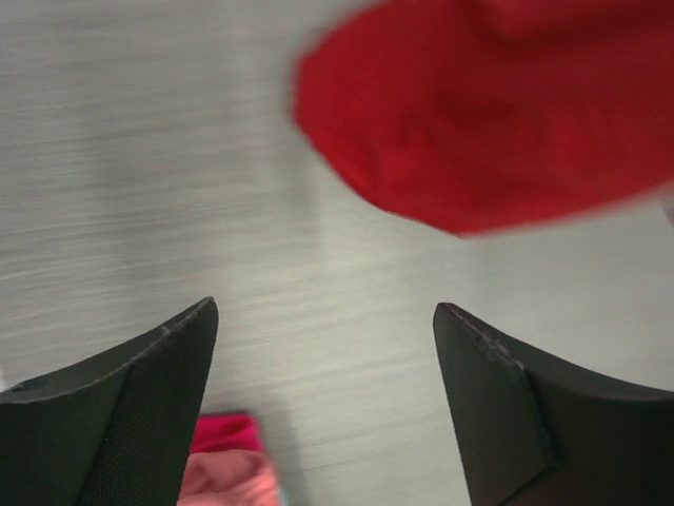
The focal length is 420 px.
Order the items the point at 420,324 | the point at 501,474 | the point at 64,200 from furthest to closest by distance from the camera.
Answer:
the point at 420,324 → the point at 64,200 → the point at 501,474

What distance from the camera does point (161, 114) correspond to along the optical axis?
1.041ft

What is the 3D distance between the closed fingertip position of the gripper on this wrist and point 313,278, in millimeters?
208

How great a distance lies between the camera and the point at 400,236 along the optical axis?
35.9 centimetres

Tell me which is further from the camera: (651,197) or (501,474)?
(651,197)

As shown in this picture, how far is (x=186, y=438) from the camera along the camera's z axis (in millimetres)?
115

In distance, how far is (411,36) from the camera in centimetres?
32.5

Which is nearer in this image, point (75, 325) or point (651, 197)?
point (75, 325)

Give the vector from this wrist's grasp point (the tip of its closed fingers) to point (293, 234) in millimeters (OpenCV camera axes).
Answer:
(-34, -36, 198)

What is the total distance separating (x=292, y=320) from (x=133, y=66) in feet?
0.774

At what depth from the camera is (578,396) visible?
6.2 cm

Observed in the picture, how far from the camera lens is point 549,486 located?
74 millimetres

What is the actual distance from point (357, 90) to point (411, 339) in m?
0.220

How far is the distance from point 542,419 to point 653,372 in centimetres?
45.7

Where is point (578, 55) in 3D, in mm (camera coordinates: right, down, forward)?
(191, -159, 325)

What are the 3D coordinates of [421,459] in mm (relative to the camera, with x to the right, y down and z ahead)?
(82, 200, 404)

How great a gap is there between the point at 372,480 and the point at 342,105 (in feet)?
1.139

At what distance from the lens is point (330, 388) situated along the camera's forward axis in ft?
1.242

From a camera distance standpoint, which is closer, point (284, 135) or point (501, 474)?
point (501, 474)

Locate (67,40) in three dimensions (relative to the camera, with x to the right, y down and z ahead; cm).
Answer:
(-19.8, -15.8, 30.0)

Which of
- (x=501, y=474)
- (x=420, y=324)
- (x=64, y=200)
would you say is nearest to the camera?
(x=501, y=474)

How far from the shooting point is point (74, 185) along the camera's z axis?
319 mm

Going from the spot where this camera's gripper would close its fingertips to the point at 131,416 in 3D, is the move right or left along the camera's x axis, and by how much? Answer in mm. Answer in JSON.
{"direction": "left", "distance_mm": 38}

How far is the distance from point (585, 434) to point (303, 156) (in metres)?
0.303

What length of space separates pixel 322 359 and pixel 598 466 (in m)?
0.322

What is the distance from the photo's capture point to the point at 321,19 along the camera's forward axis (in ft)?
1.043

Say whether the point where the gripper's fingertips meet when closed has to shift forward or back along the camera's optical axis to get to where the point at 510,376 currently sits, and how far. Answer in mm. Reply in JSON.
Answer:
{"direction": "back", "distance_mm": 64}
